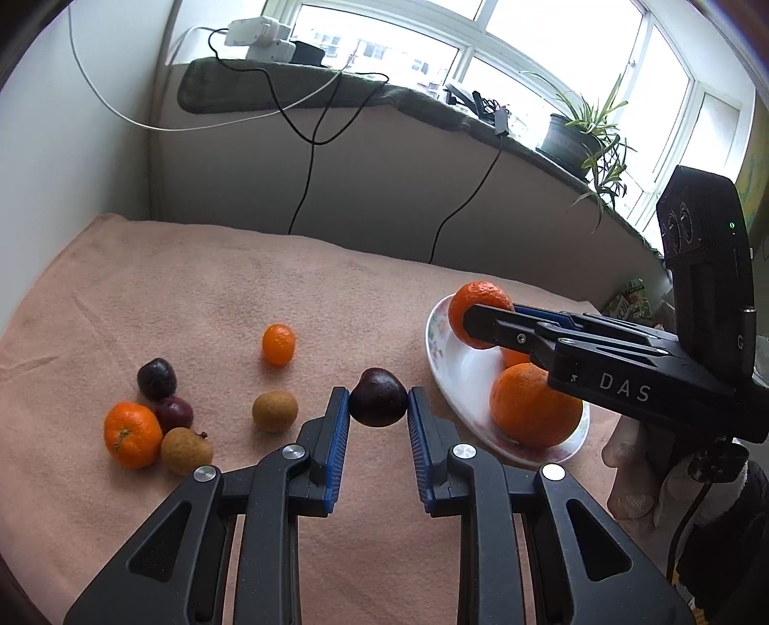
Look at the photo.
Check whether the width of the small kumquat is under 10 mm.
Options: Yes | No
No

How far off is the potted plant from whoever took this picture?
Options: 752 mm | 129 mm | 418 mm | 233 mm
418 mm

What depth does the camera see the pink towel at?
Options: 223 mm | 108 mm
223 mm

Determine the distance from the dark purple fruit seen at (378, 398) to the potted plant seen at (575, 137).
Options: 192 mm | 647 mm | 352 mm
647 mm

